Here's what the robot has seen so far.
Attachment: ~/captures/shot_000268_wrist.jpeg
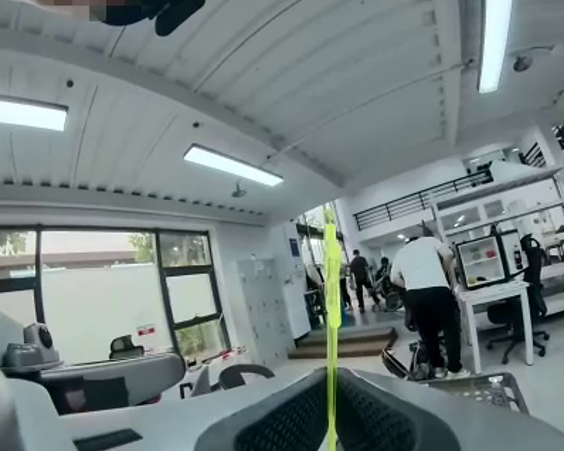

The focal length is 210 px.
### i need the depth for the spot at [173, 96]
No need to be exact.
5 feet

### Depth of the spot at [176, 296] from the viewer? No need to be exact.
11 feet

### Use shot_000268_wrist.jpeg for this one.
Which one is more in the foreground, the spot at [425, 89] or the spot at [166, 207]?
the spot at [425, 89]

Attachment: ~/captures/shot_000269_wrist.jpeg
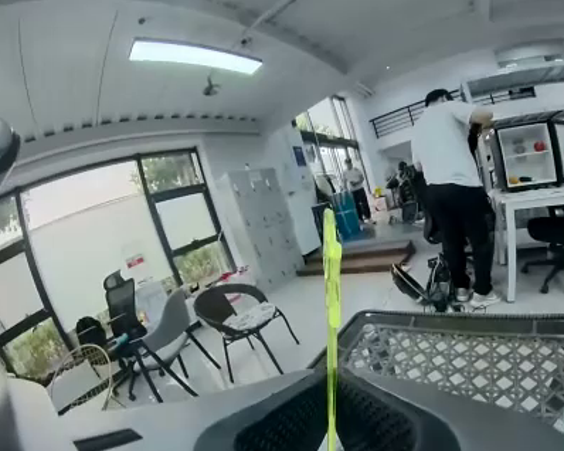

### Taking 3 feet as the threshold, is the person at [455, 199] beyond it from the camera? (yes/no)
yes

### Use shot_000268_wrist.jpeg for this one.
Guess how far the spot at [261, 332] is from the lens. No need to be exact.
10 feet

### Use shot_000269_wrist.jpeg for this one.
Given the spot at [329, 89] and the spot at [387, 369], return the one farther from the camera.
the spot at [329, 89]

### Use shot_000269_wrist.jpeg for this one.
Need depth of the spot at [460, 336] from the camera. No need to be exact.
1 foot

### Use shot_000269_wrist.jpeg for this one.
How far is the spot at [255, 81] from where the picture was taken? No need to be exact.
9 feet

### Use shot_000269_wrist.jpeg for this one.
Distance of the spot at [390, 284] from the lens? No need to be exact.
6 feet

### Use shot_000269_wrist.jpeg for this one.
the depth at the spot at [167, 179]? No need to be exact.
11 feet

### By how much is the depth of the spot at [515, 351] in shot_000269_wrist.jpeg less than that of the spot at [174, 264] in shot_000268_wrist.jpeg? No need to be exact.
11 feet

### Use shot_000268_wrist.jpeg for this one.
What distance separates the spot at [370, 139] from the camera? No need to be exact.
9 feet

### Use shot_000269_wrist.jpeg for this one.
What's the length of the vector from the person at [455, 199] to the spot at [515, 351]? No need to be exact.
4 feet

